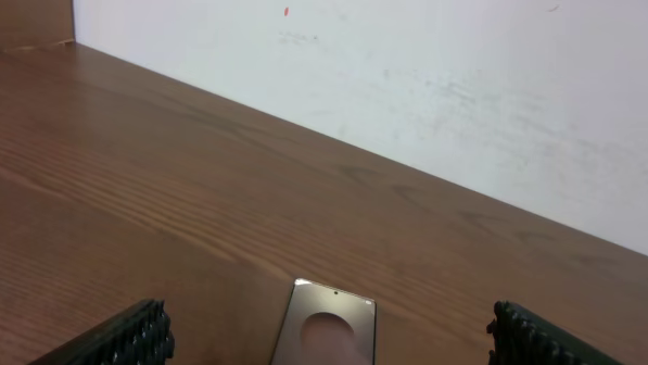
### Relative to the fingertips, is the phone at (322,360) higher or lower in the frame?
lower

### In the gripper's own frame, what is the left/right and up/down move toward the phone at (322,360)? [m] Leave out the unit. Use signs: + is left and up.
[+0.012, -0.155]

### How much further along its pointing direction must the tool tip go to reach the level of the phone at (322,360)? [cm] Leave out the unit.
11.3

